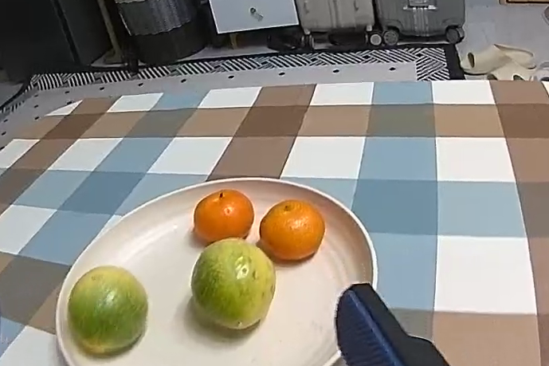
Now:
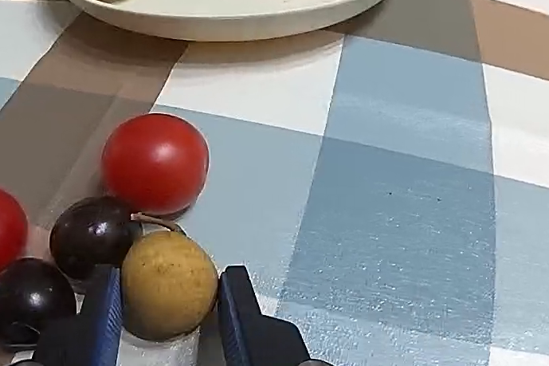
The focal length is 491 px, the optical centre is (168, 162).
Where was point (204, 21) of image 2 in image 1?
out of view
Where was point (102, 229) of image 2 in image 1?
out of view
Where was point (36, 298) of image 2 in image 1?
out of view
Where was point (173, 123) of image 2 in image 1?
out of view
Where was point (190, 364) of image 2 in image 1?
out of view
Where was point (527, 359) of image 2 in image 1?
out of view
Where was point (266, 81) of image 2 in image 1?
out of view
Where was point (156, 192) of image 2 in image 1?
out of view
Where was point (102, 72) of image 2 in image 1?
out of view
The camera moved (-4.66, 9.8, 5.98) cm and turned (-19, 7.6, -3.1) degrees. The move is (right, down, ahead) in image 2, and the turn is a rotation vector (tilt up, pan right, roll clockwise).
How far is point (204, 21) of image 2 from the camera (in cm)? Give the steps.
In image 1: out of view, so can't triangulate
Depth ≈ 17.9 cm
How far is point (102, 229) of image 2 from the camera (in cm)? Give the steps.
In image 1: out of view, so can't triangulate
Depth ≈ 12.9 cm
